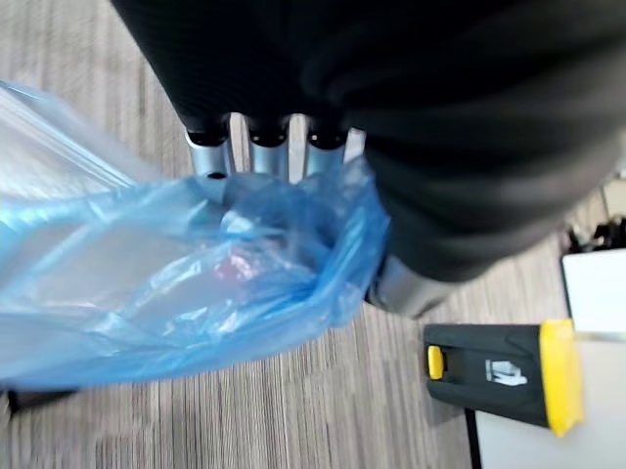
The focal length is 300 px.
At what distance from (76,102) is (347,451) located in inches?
40.02

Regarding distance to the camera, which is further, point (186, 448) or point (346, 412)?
point (346, 412)

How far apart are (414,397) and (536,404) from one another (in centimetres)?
38.3

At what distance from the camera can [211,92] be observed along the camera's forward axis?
0.280ft

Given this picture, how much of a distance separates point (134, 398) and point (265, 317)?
1.982ft

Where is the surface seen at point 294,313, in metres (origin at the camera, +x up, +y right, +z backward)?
(-0.020, -0.008, -0.098)

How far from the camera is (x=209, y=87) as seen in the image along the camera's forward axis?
8.3cm

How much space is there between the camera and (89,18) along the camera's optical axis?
0.548 metres

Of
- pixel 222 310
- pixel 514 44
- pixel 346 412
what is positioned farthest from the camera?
pixel 346 412

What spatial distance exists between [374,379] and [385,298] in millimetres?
955

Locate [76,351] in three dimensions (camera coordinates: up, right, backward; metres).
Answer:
(-0.041, -0.101, -0.127)

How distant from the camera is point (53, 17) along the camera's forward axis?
0.510 metres

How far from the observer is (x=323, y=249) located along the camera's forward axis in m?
0.107

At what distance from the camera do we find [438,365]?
1221 mm

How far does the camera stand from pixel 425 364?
117.4 centimetres

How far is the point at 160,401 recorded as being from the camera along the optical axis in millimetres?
582

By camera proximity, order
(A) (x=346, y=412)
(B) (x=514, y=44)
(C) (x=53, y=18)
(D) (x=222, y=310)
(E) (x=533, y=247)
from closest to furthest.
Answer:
(B) (x=514, y=44) → (E) (x=533, y=247) → (D) (x=222, y=310) → (C) (x=53, y=18) → (A) (x=346, y=412)

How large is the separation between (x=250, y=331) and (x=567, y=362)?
127.4 centimetres

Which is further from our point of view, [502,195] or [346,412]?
[346,412]

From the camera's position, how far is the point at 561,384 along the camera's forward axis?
3.103 ft

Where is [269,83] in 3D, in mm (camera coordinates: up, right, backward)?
(44, -13, -80)

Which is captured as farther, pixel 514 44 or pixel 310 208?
pixel 310 208
